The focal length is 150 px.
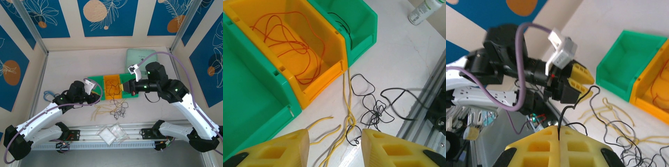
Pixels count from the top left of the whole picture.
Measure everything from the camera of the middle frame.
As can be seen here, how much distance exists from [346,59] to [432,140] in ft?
0.940

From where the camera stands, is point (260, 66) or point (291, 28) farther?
point (291, 28)

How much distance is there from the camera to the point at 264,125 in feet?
0.608

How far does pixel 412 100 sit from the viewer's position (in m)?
0.368

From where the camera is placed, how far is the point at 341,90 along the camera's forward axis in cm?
30.0

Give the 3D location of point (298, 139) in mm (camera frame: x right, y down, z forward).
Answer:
(-19, 29, 76)

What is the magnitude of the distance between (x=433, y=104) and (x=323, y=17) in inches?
14.15

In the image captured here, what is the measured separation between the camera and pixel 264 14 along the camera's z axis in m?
0.247

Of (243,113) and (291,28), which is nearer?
(243,113)

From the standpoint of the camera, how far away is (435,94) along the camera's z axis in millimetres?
414

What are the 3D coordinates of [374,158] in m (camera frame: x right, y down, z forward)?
(0.018, 0.034, 0.067)

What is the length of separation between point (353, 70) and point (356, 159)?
179 mm

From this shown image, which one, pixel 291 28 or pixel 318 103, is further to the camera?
pixel 291 28

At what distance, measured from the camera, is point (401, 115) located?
33.6cm

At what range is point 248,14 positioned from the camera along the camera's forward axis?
22.1 cm

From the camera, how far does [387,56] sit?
391 millimetres

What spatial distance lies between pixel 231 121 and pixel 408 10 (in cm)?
61.9

